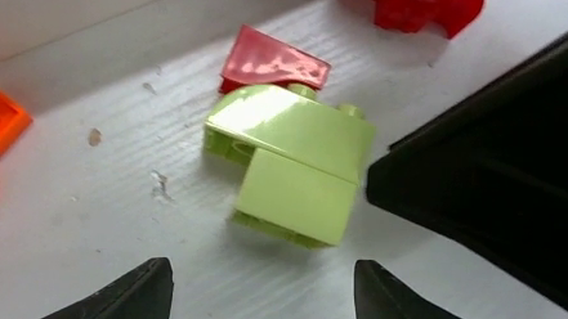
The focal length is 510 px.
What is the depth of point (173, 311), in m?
0.164
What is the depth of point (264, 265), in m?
0.171
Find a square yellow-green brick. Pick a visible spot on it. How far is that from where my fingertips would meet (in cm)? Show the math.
Where the fingertips would meet: at (269, 270), depth ≈ 14.9 cm
Square yellow-green brick: at (302, 202), depth ≈ 14.3 cm
Ahead = object depth - fingertip depth = 14.3 - 14.9 = -0.6 cm
Right of the fingertips ≈ 1.0 cm
Down from the fingertips ≈ -2.0 cm
Total distance = √(ahead² + right² + down²) = √((-0.6)² + 1.0² + (-2.0)²) = 2.3 cm
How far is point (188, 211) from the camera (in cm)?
16.8
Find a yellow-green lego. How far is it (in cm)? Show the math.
Position in the image: (304, 149)
Opposite edges: (205, 132), (360, 185)
Span in pixels = √((360 - 205)² + (185 - 132)²) = 164 px
Actual span ≈ 4.9 cm
Distance = focal length · actual span / span in pixels = 510 · 4.9 / 164 = 15.2 cm
